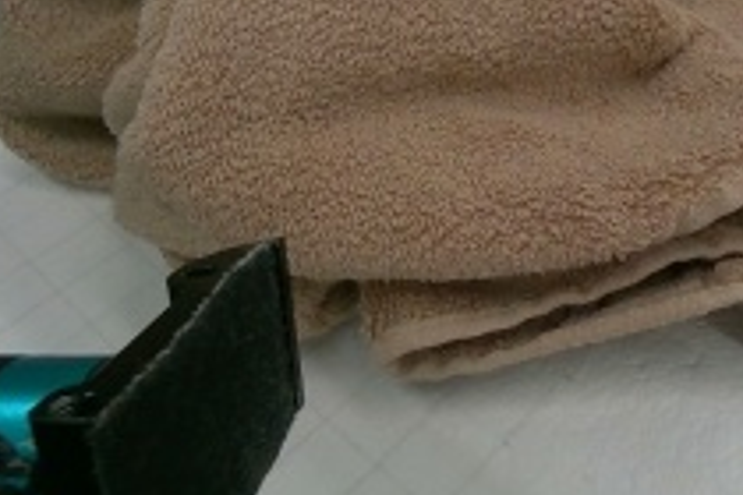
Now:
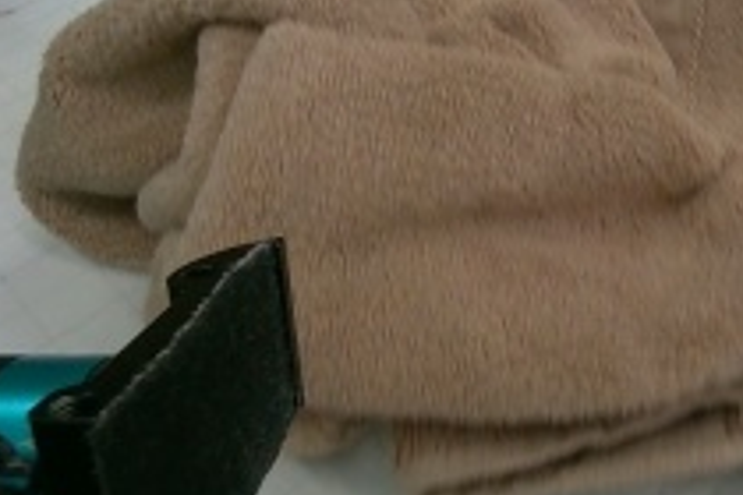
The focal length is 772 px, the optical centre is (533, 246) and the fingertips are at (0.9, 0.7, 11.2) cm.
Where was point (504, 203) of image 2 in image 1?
[467, 70]
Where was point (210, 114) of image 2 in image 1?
out of view
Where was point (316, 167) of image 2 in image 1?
[272, 31]
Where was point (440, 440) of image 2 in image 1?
[414, 305]
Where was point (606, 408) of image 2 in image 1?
[578, 255]
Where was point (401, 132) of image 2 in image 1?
out of view
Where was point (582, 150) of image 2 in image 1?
[543, 13]
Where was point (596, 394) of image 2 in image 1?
[567, 241]
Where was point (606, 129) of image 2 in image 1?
out of view
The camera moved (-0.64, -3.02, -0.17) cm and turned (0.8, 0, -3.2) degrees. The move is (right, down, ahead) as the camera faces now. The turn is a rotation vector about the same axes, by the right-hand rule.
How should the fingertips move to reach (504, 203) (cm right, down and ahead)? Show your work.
In image 1: (467, 70)
Lens distortion: small
With the camera's turn undone = (467, 70) rotated by (-0.8, 0, 3.2) degrees = (477, 78)
Shift in y = 78 - 203 = -125 px
Pixels from centre = 78 - 246 = -168 px
Depth = (focal length * move down - pixels from centre * move ahead) / shift = (772 * (-3.02) - (-168) * (-0.17)) / (-125) = (-2331.44 - 28.56) / (-125) = -2360 / (-125) = 18.9 cm
Right of the camera = (x - centre x) * depth / focal length = (504 - 533) * 18.9 / 772 = -0.7 cm
Down from the camera = (y - centre y) * depth / focal length = (203 - 246) * 18.9 / 772 = -1.1 cm
From the fingertips = (right, down, depth) - fingertips = (-0.7, -1.1, 18.9) - (0.9, 0.7, 11.2) = (-1.6, -1.8, 7.7) cm
Would the fingertips close on that exact spot? no
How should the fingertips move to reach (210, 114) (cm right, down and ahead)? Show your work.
In image 1: out of view, so can't triangulate
Depth by eye: about 19.1 cm
Right of the camera = (x - centre x) * depth / focal length = (210 - 533) * 19.1 / 772 = -8.0 cm
Down from the camera = (y - centre y) * depth / focal length = (114 - 246) * 19.1 / 772 = -3.3 cm
From the fingertips = (right, down, depth) - fingertips = (-8.0, -3.3, 19.1) - (0.9, 0.7, 11.2) = (-8.9, -4.0, 7.9) cm
Would the fingertips close on that exact spot? no
